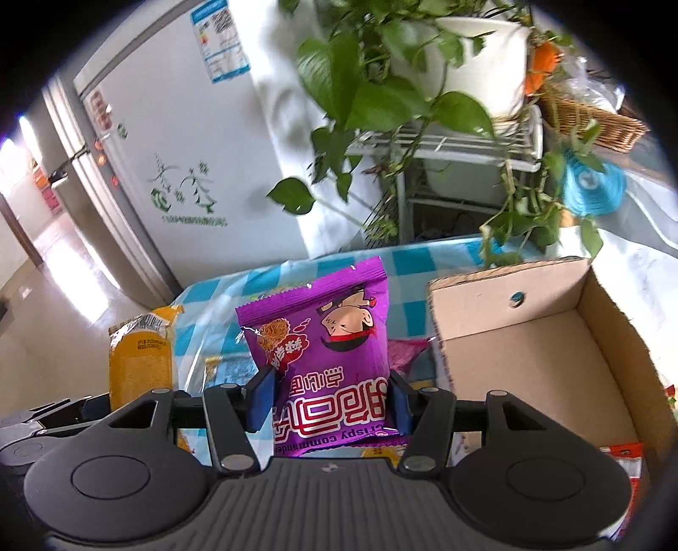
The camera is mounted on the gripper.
Q1. Work out which of the surface at (473, 201) and the surface at (130, 298) is closer to the camera.
A1. surface at (473, 201)

Q2. Would the surface at (345, 44) be more than 0.1 m from the camera in this shot?
A2. yes

Q3. Is the surface at (430, 305) nearer to the camera than the surface at (526, 93), or the other way round?
A3. surface at (430, 305)

